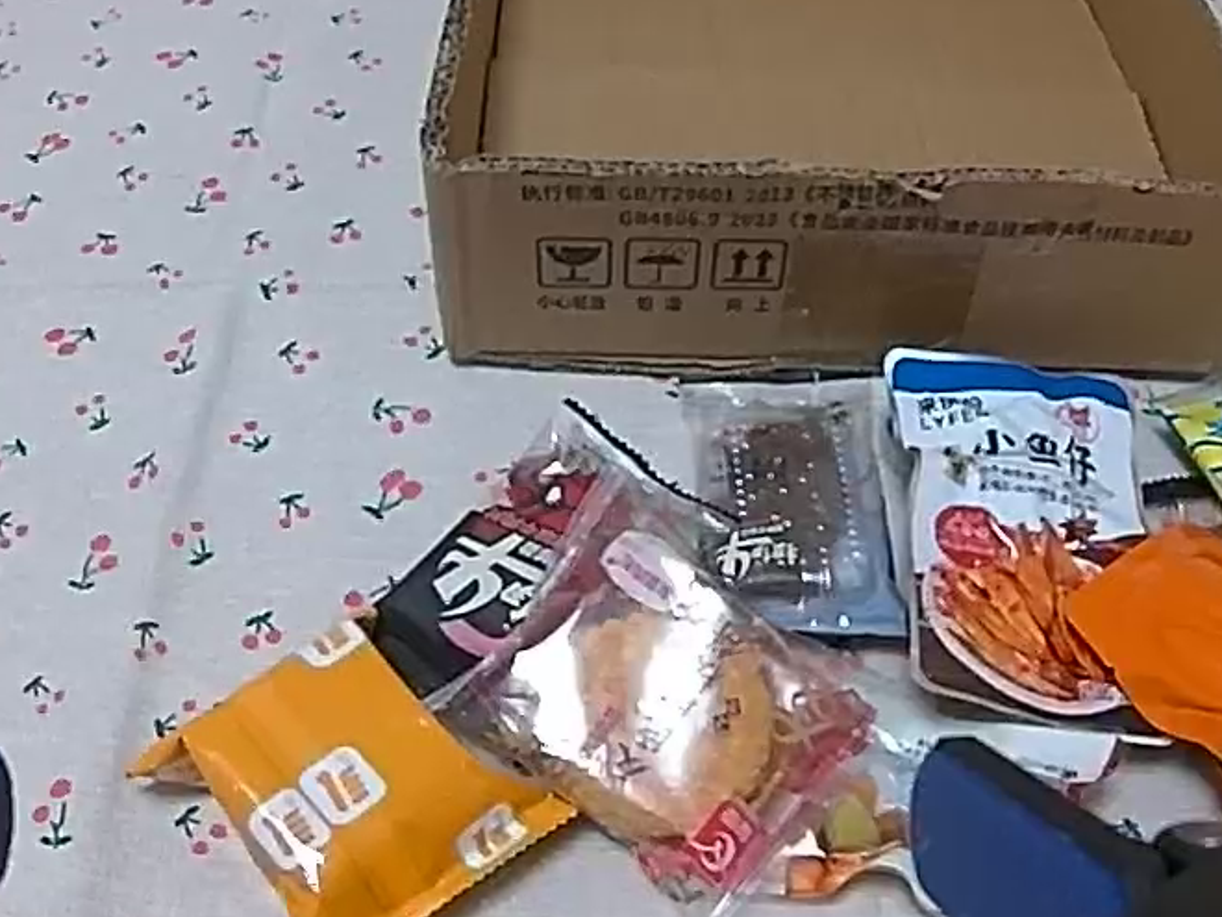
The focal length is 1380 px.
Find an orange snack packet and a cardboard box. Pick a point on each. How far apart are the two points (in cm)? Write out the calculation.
Orange snack packet: at (361, 810), depth: about 28.9 cm
Cardboard box: at (782, 82), depth: about 47.1 cm
Offset in the image plane: about 24.5 cm
Depth offset = 47.1 - 28.9 = 18.2 cm
Distance = sqrt(offset in the image plane^2 + depth offset^2) = sqrt(24.5^2 + 18.2^2) = 30.5 cm
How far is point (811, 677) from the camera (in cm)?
30.5
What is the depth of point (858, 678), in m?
0.314
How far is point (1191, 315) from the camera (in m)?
0.368
